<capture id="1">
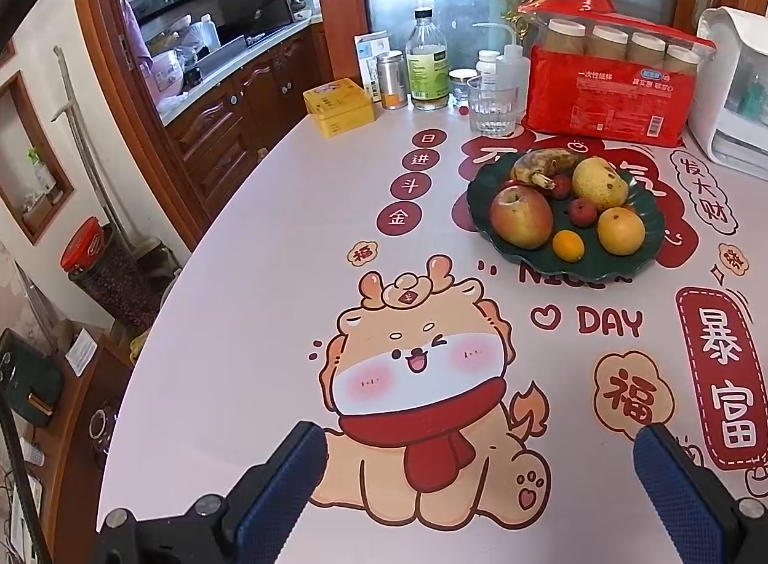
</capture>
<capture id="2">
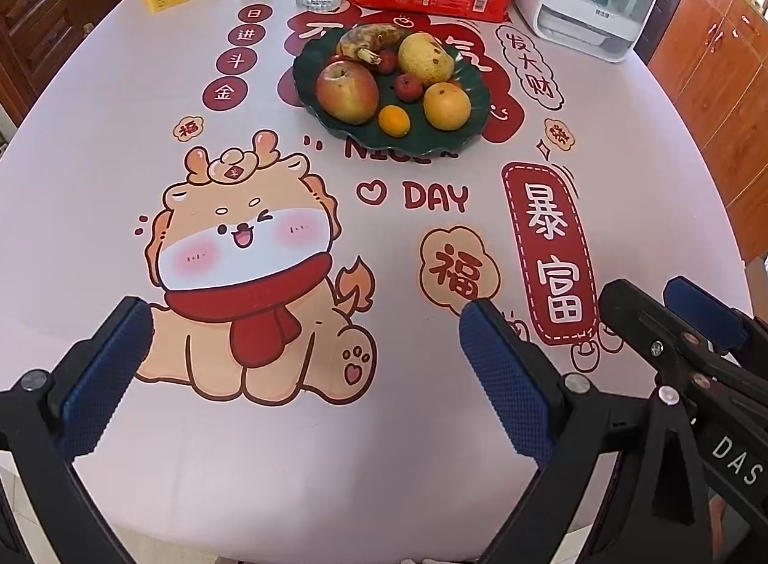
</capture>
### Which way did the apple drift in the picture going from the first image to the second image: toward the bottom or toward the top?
Toward the top.

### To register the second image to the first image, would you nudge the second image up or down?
Down.

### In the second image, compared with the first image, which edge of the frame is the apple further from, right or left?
Right.

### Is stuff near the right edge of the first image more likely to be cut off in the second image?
No.

